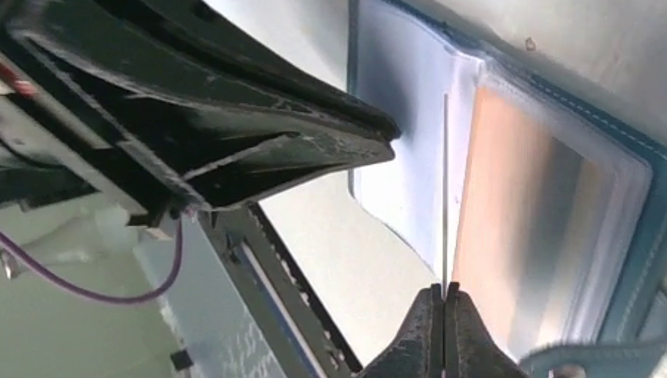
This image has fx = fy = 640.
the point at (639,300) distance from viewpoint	16.1 cm
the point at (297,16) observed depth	31.4 cm
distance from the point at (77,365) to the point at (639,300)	174.5 cm
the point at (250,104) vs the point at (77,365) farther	the point at (77,365)
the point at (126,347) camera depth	174.6 cm
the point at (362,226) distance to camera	31.9 cm
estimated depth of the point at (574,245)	17.0 cm
